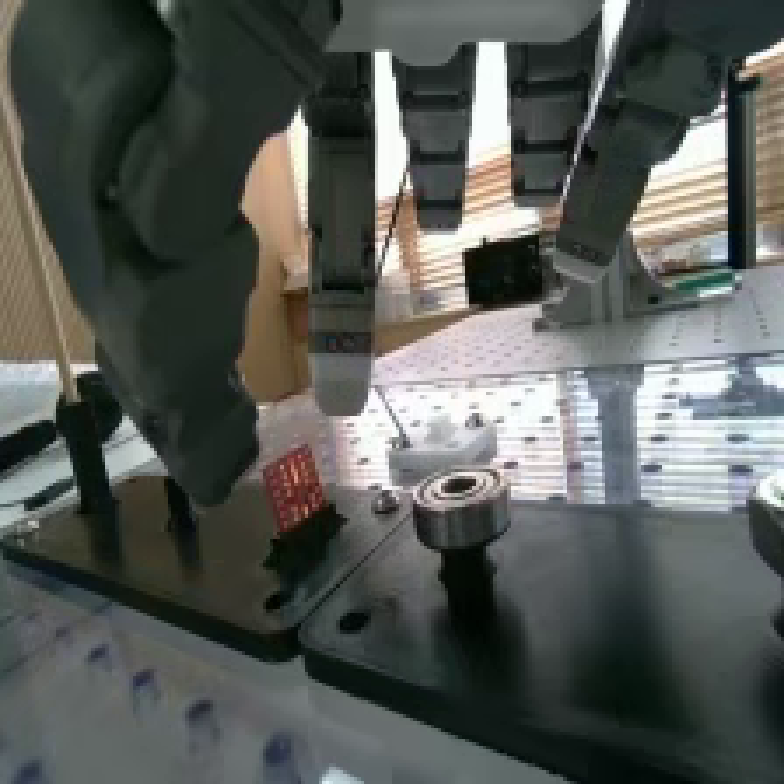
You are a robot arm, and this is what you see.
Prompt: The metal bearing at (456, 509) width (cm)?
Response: My estimate is 2.2 centimeters.

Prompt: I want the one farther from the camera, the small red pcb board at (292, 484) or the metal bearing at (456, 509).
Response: The small red pcb board, I'd say.

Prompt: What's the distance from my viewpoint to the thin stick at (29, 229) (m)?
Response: It's 0.217 meters away.

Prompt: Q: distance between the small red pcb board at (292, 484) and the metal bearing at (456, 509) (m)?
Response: I get 0.064 meters.

